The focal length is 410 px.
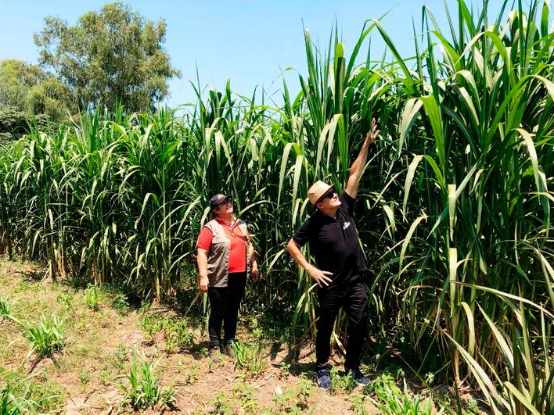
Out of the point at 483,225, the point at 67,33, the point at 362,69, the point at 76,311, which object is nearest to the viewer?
the point at 483,225

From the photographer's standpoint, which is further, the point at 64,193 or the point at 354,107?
the point at 64,193

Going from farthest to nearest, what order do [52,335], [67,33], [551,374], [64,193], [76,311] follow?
[67,33] → [64,193] → [76,311] → [52,335] → [551,374]

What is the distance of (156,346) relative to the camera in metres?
3.28

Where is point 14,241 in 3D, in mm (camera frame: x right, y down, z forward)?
(-3943, 506, 6245)

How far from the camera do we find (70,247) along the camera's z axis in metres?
4.88

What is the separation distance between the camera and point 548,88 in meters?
1.68

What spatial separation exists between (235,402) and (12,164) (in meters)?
4.84

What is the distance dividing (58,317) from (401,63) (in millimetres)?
3538

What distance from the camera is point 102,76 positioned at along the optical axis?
22452 mm

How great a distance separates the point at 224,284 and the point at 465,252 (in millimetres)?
1637

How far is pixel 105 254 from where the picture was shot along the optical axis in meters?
4.40

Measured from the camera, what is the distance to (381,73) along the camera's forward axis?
8.09 ft

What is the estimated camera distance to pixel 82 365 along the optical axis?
9.93 ft

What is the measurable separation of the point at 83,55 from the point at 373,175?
24.7m

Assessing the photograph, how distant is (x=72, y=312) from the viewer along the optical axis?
12.9 feet

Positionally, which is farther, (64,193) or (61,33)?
(61,33)

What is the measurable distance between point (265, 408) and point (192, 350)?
1.01 meters

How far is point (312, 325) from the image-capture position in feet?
9.64

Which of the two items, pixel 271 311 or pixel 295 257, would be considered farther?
pixel 271 311

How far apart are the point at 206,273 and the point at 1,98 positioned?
30609 mm

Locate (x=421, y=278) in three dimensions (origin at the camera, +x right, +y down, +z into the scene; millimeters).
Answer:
(789, 389, 2248)

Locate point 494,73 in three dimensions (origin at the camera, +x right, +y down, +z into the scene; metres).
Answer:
(1.10, -0.68, 2.08)
